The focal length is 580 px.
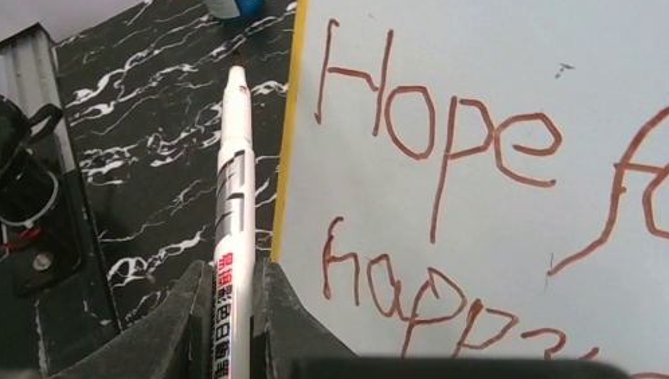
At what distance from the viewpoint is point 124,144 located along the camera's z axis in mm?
577

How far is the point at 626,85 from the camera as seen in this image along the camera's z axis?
0.779 feet

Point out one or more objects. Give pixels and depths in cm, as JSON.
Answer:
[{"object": "white marker", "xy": [230, 186], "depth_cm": 14.9}]

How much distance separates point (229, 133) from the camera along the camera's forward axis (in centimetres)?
15.6

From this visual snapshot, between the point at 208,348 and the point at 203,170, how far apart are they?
1.428 ft

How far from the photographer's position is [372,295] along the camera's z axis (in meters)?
0.334

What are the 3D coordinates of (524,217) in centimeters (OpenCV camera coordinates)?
(8.4, 1.3, 27.3)

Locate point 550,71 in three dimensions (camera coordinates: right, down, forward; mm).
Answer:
(87, -48, 251)

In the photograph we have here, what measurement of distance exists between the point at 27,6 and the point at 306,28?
1.871ft

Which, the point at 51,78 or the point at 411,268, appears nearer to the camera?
the point at 411,268

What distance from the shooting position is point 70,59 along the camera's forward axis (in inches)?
26.84

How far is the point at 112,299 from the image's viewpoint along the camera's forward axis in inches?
18.67

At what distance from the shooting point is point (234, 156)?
15.3 centimetres

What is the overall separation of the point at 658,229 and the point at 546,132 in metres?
0.057

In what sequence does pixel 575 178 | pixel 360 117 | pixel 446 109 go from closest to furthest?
pixel 575 178
pixel 446 109
pixel 360 117

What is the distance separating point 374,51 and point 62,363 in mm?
353

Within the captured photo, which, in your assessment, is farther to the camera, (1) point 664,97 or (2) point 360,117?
(2) point 360,117

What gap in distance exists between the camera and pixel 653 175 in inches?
9.48
